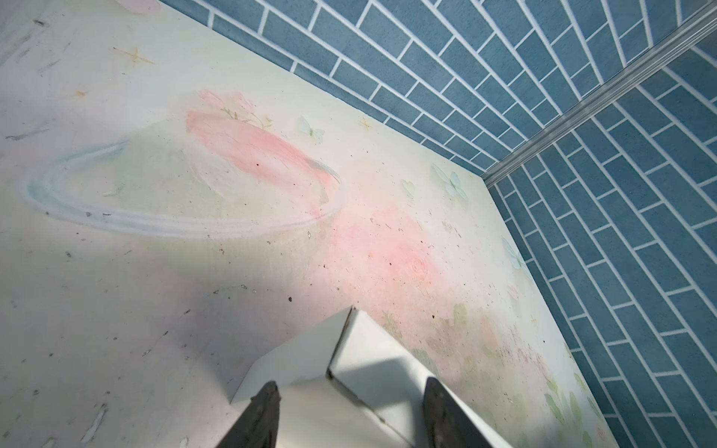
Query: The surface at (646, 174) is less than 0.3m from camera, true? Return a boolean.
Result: false
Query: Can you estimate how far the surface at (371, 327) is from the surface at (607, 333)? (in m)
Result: around 0.741m
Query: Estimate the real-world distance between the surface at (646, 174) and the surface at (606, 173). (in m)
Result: around 0.063m
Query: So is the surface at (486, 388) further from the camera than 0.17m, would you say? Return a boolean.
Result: true
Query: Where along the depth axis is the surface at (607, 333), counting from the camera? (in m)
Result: around 0.555m
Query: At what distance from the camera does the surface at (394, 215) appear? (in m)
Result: around 0.390m
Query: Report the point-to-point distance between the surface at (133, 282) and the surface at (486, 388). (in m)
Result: around 0.397m
